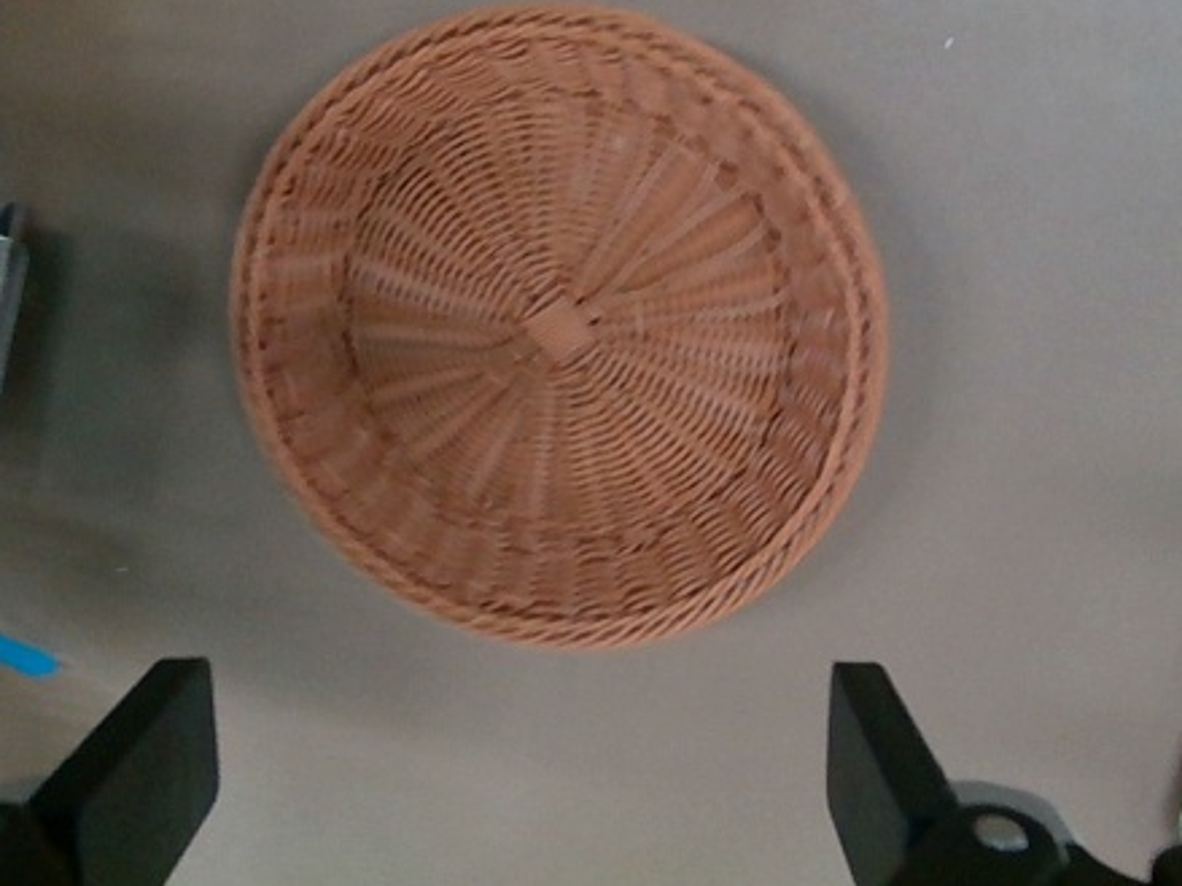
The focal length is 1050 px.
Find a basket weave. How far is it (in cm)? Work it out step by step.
Position in the image: (561, 302)
Opposite edges: (235, 325), (884, 325)
Size in the image = 884 − 235 = 649 px
True size ≈ 28.9 cm
Depth = focal length × true size ÷ size in the image = 1050 × 28.9 ÷ 649 = 46.8 cm
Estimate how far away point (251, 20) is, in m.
0.50
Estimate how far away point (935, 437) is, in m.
0.50
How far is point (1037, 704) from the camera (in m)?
0.53
